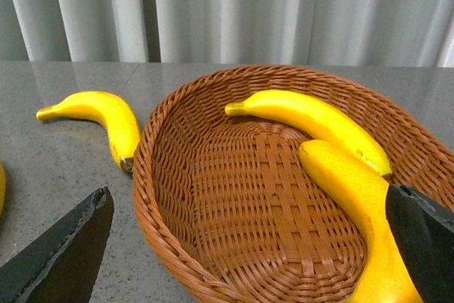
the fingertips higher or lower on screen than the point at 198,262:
higher
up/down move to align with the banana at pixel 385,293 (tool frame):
down 10.4 cm
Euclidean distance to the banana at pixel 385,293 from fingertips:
13.9 cm
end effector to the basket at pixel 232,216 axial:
13.0 cm
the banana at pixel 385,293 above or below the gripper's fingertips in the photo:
below
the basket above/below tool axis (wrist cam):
down 14.4 cm
